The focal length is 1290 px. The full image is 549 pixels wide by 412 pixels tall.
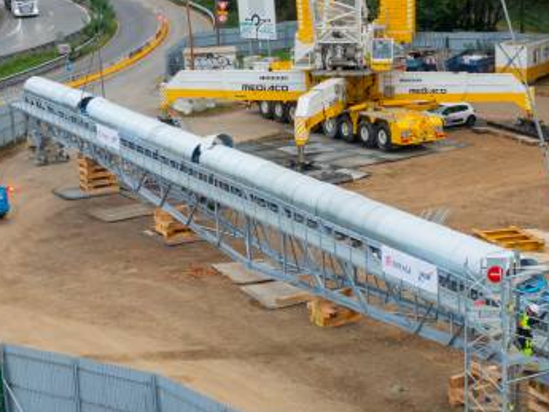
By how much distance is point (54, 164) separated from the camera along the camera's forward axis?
53.1 metres

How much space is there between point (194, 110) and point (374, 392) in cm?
3612

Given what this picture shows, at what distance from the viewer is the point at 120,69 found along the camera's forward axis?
7786 cm

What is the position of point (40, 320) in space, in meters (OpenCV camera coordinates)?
(-6.11, 3.03, 34.69)

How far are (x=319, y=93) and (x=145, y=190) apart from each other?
13.8m

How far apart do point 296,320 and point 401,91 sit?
23.8 m

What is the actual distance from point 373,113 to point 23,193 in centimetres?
1459

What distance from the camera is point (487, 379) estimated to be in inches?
930

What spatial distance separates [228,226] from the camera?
34826mm

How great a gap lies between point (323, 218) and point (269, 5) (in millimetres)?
47790

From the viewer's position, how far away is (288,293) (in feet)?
117

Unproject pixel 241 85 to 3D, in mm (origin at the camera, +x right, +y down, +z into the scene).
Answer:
(-1387, -5187, 56233)

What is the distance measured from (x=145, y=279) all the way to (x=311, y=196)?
9.53 metres

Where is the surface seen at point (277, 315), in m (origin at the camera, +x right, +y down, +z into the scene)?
(0.09, 2.91, 34.19)

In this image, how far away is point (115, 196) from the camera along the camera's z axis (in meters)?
47.7

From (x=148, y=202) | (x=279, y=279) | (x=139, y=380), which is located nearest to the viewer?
(x=139, y=380)

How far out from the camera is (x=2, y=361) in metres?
27.4

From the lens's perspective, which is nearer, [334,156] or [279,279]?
[279,279]

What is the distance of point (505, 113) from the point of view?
61827mm

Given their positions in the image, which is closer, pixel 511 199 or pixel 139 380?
pixel 139 380

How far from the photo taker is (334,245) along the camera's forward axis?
28.9 metres

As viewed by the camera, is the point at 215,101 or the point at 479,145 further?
the point at 215,101

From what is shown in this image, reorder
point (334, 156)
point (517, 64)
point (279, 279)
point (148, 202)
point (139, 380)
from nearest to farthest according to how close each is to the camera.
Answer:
point (139, 380), point (279, 279), point (148, 202), point (334, 156), point (517, 64)
